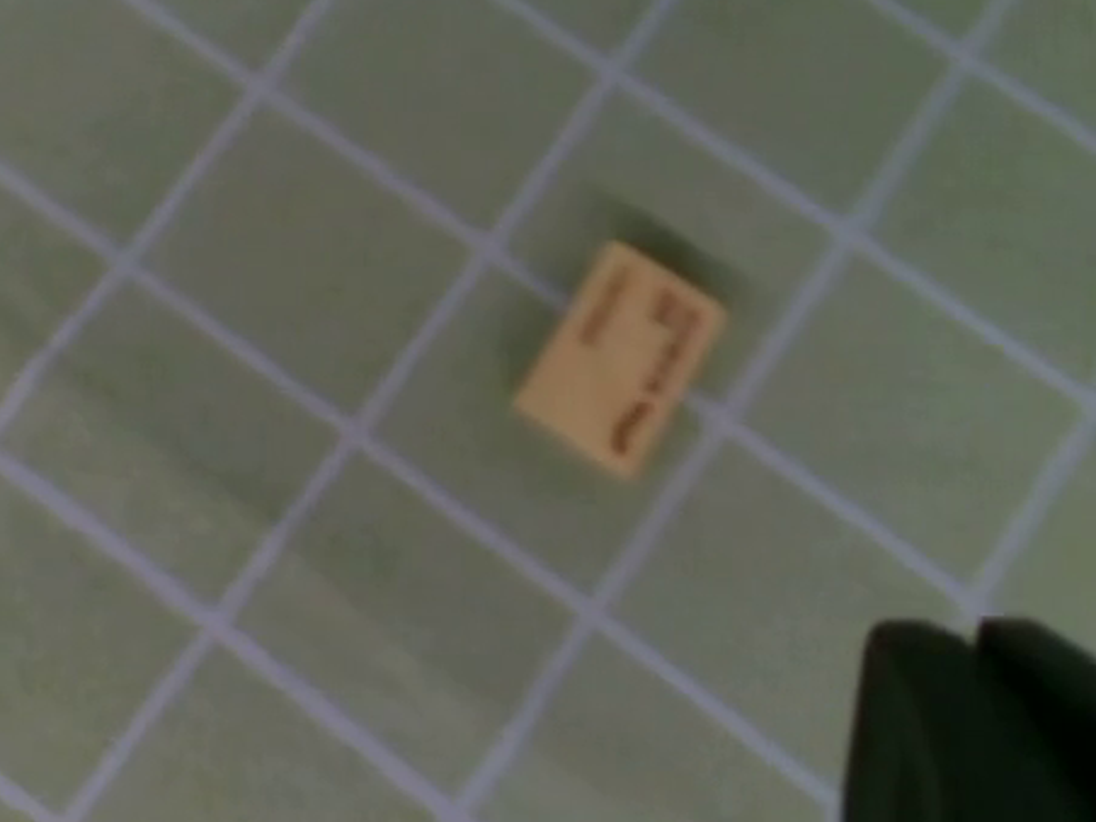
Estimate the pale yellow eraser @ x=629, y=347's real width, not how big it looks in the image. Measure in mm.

23 mm.

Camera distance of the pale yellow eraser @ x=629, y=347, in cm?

24.3 cm.

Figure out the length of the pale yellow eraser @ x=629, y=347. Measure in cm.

3.4 cm.

